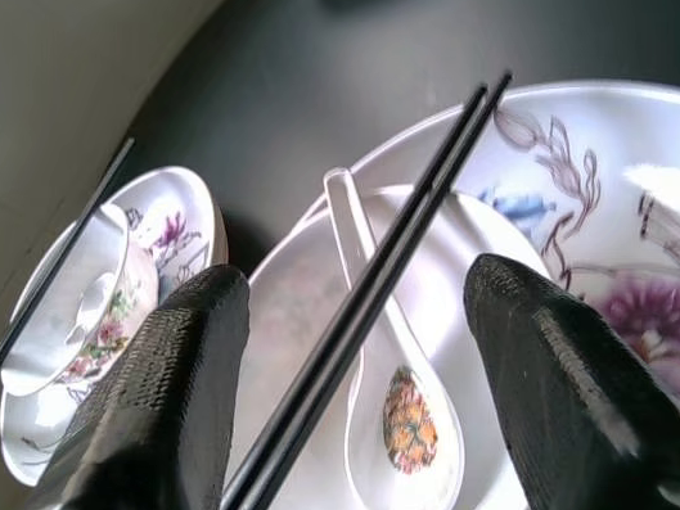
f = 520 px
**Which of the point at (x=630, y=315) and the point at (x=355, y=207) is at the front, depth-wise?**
The point at (x=630, y=315)

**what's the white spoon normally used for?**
It's normally used for scooping up soup or other food to eat.

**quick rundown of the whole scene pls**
White dishes with floral decoration sit on a dark surface, with a white spoon and dark chopsticks lying across the nearest ones. More dishes and another dark stick are at the left. Two black textured gripper fingers reach in from the bottom.

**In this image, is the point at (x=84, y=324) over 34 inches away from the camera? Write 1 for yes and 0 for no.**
0

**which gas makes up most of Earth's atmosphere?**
Nitrogen makes up most of Earth's atmosphere.

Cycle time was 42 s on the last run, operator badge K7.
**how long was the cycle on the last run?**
The cycle time on the last run was 42 s.

